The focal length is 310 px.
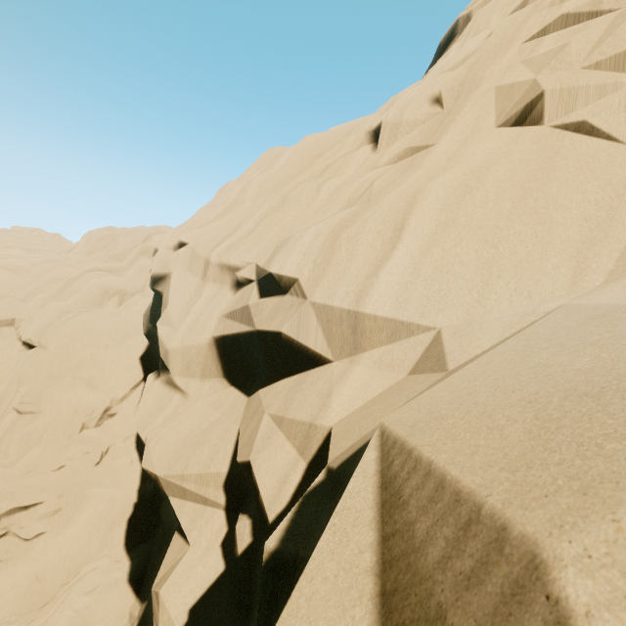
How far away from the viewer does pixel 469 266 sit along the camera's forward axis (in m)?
2.85

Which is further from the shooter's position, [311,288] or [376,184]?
[376,184]

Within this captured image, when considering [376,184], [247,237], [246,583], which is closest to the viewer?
[246,583]

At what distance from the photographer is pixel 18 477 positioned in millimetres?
11602

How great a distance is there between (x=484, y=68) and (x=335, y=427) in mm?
6145

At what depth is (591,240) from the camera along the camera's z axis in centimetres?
254

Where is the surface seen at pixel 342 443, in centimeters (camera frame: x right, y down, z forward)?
(22, 95, 227)

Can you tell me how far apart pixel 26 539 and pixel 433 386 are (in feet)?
55.6

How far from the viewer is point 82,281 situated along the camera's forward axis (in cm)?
1574

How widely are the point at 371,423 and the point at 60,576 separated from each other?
1614 centimetres

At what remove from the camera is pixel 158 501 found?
13484 mm

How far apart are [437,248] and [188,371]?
4.76m

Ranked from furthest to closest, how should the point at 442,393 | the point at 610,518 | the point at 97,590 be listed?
the point at 97,590 → the point at 442,393 → the point at 610,518

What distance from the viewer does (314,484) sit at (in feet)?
6.34

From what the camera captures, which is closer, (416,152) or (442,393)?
(442,393)

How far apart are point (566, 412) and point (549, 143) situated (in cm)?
403

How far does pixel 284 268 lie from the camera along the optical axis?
3.97 metres

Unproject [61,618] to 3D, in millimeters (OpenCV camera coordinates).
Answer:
(-7651, 9285, 9508)

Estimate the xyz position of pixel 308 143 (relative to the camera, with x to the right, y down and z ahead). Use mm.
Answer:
(-113, -4342, 8008)

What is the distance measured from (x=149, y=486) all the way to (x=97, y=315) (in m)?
8.13

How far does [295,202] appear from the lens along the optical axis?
612cm

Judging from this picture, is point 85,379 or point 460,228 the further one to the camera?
point 85,379

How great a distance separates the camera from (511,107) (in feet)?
13.4
